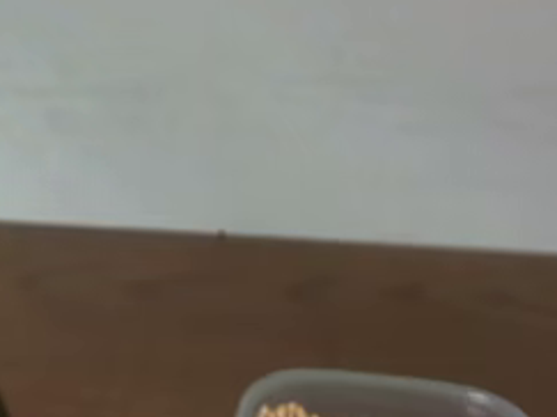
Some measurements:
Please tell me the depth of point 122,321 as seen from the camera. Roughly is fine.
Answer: 60 cm, roughly.
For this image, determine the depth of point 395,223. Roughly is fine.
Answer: About 72 cm.
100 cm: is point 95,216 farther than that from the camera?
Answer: No
